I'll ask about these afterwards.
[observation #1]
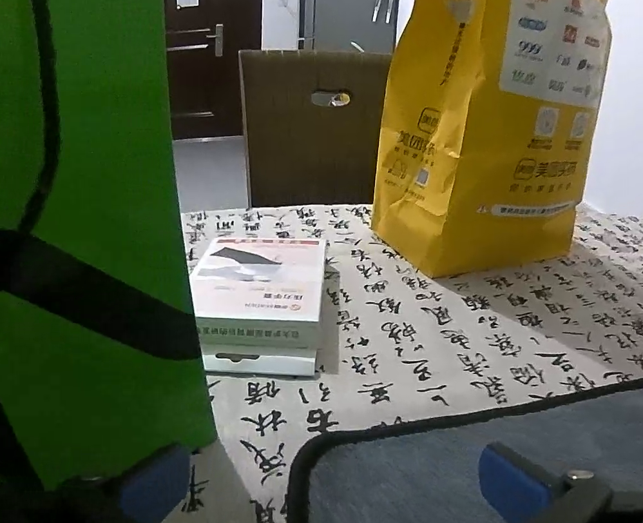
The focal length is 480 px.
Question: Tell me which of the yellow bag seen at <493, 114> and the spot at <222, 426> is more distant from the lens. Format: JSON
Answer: {"answer": "yellow bag seen at <493, 114>"}

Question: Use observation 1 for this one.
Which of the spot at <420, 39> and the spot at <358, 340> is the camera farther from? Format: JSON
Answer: {"answer": "spot at <420, 39>"}

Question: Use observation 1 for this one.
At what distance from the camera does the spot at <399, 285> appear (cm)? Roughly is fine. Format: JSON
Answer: {"answer_cm": 37}

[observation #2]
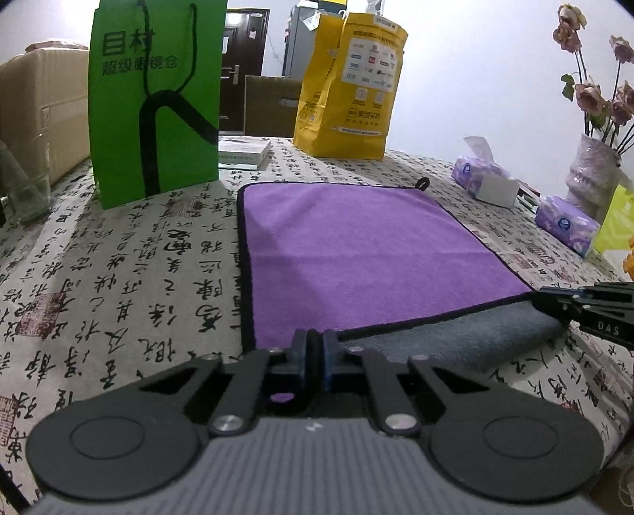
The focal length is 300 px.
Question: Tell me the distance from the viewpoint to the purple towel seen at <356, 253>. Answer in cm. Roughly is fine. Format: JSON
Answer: {"answer_cm": 27}

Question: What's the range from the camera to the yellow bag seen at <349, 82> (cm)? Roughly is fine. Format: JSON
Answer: {"answer_cm": 47}

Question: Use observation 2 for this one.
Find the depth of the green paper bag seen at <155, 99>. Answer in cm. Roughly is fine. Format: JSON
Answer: {"answer_cm": 27}

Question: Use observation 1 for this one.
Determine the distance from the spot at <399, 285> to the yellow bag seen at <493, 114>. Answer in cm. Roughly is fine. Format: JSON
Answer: {"answer_cm": 15}

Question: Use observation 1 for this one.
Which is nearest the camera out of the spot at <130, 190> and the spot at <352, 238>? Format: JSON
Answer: {"answer": "spot at <130, 190>"}

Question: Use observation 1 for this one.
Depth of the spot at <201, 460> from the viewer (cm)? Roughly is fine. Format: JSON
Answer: {"answer_cm": 21}

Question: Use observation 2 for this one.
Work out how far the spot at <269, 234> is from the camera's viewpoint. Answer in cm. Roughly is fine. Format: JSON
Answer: {"answer_cm": 27}

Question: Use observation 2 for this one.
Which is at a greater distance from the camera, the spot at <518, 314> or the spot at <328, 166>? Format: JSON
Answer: {"answer": "spot at <328, 166>"}

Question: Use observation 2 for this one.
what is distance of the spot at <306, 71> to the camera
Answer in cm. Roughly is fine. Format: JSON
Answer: {"answer_cm": 52}

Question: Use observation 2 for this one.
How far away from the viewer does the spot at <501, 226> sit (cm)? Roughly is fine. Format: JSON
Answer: {"answer_cm": 41}

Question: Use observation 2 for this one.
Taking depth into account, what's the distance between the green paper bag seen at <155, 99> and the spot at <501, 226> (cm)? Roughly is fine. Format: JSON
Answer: {"answer_cm": 53}

